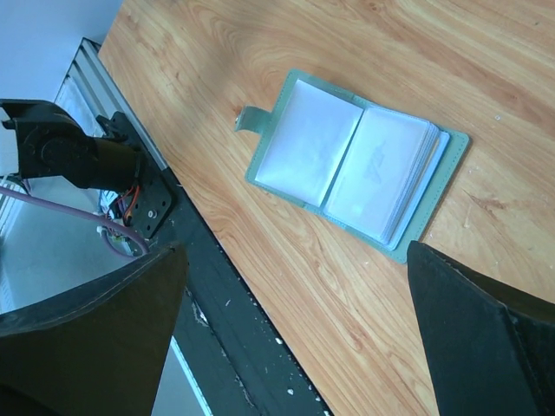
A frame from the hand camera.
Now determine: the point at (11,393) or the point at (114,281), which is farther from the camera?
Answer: The point at (114,281) sits farther back.
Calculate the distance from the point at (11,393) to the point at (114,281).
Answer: The distance is about 4.1 cm.
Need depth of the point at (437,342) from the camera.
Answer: About 11.1 cm.
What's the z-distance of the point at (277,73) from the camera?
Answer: The camera is 37.4 cm from the point at (277,73).
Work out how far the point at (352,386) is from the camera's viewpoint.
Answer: I'd estimate 29.3 cm.
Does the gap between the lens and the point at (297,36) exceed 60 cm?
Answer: nope
